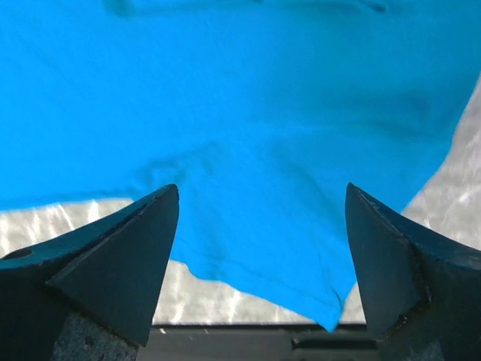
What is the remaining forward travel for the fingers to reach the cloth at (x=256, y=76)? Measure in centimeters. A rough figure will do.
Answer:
9 centimeters
